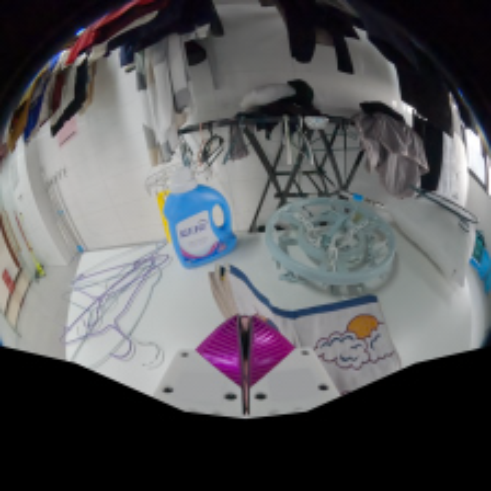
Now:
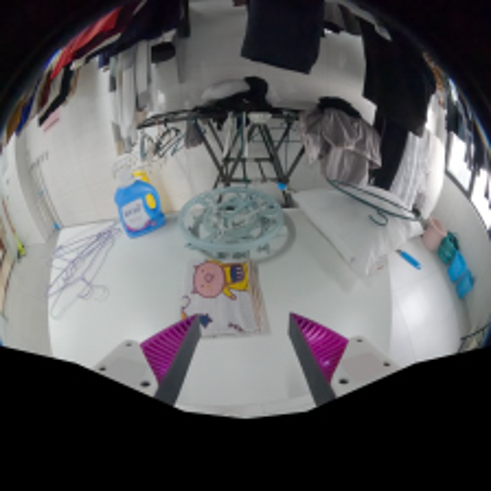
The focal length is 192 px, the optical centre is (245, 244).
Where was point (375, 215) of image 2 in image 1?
[461, 222]
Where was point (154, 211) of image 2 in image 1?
[222, 230]
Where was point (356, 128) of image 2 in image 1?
[405, 132]
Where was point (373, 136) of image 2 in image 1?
[418, 140]
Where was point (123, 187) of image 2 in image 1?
[179, 194]
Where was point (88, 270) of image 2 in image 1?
[125, 314]
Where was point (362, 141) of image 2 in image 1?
[412, 146]
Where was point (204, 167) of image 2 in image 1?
[249, 183]
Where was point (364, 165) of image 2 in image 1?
[416, 171]
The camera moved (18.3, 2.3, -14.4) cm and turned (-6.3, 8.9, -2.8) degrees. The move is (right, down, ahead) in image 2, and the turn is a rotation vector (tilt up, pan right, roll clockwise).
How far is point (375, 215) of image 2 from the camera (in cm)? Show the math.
In image 1: (461, 222)
Lens distortion: too large to triangulate
Depth by eye ≈ 45.9 cm
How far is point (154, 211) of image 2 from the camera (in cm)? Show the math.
In image 1: (222, 230)
Lens distortion: too large to triangulate
Depth by eye ≈ 58.5 cm
